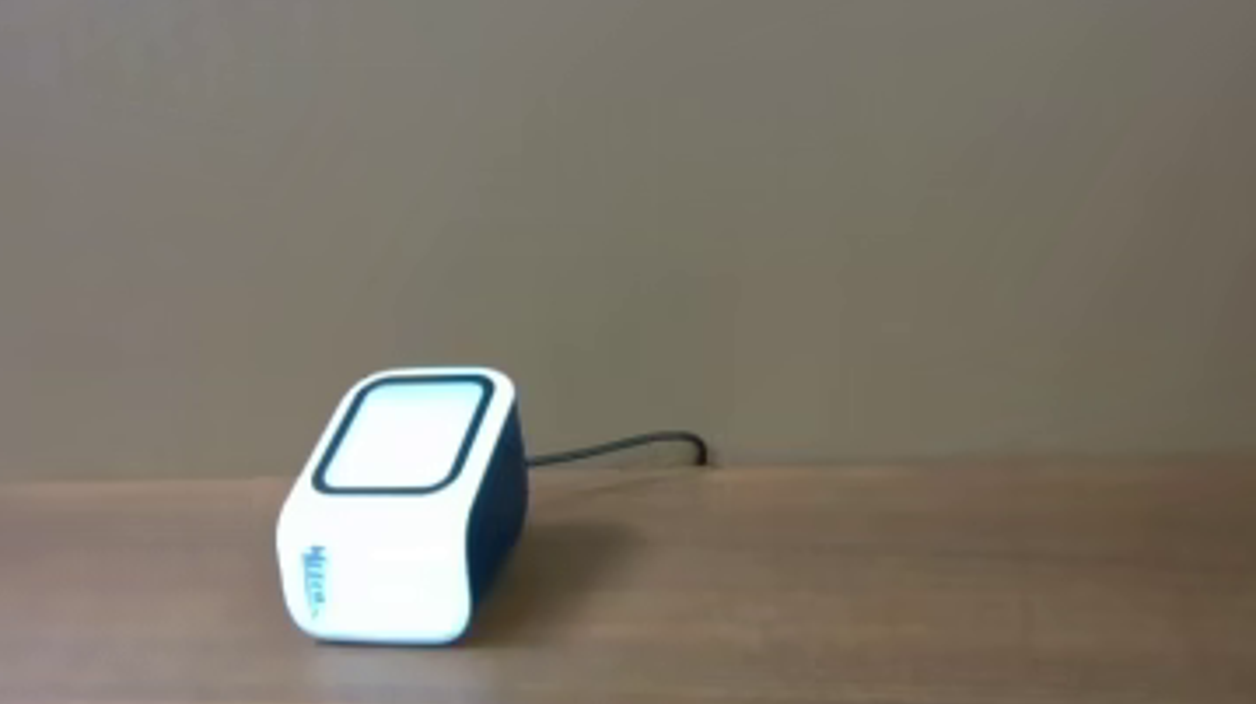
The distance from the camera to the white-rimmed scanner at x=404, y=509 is 48 cm.
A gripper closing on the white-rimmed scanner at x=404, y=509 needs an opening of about 11 cm.
